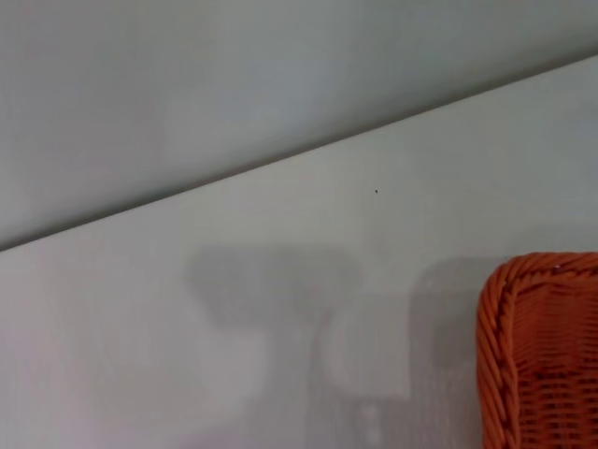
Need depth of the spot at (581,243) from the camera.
35.8 cm
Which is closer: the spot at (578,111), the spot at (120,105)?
the spot at (120,105)
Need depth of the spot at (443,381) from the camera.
32.7 cm
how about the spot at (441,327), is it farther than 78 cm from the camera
no
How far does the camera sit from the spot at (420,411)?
32.1 cm
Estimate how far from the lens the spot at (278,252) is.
36.8 cm
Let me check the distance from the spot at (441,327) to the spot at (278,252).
11.0 cm
